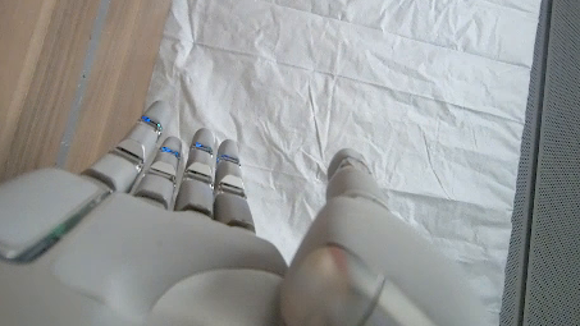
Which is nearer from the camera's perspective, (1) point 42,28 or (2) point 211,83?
(1) point 42,28

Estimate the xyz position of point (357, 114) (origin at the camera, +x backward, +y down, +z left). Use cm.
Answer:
(-62.7, -9.6, -13.6)

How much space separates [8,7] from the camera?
12.9 cm

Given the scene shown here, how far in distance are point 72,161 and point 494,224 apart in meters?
0.824

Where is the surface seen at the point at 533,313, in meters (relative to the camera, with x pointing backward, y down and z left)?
(-1.388, 0.555, -0.955)

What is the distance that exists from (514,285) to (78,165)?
1746mm

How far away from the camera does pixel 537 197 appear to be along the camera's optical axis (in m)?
1.458

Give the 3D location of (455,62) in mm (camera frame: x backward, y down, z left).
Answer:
(-704, -213, -360)

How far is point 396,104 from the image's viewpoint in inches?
25.82

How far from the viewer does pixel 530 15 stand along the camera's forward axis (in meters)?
0.773

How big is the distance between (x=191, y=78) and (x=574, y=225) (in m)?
1.537

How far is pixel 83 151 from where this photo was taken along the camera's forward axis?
271mm

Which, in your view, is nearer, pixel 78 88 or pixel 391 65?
pixel 78 88

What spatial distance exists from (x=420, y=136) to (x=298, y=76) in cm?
29.4

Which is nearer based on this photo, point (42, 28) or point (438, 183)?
point (42, 28)

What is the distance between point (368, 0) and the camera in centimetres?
63.8

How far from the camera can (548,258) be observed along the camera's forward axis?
4.514ft

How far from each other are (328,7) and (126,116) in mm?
462

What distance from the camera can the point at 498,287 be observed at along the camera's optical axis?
732mm

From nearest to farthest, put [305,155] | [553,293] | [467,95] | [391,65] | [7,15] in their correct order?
[7,15] < [305,155] < [391,65] < [467,95] < [553,293]

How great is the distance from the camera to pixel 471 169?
0.713 meters

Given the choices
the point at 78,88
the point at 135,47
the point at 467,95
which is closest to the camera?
the point at 78,88

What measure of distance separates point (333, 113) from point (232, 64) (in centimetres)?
22.8
